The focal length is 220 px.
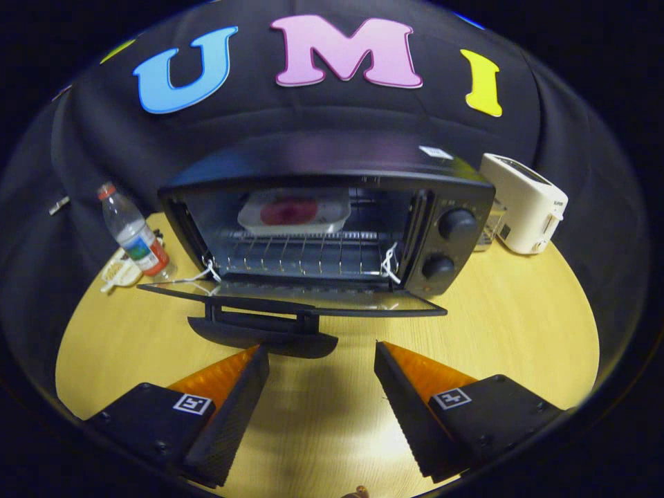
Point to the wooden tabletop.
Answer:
[515, 325]

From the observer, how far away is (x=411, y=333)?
0.233m

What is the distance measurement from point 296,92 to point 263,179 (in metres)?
0.479

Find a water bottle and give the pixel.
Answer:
(132, 232)

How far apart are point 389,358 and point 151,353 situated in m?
0.308

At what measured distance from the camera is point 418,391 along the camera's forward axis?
75mm

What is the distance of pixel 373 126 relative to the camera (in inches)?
19.85

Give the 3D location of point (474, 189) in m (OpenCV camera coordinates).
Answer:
(0.121, -0.057, 0.154)

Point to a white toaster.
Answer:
[526, 200]

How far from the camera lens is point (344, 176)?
0.153m

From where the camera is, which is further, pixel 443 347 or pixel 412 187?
pixel 443 347

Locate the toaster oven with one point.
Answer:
[328,227]

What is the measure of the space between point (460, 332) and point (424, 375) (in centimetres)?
18.3

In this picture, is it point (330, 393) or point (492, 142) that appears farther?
point (492, 142)

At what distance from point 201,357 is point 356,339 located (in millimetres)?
192

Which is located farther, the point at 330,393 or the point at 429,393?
the point at 330,393

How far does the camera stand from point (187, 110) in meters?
0.397

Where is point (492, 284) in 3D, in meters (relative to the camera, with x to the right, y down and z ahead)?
(0.249, 0.062, 0.274)

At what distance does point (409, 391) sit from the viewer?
0.078m

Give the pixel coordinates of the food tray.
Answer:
[294, 210]

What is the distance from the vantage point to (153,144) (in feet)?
1.458

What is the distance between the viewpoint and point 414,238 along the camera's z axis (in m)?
0.197
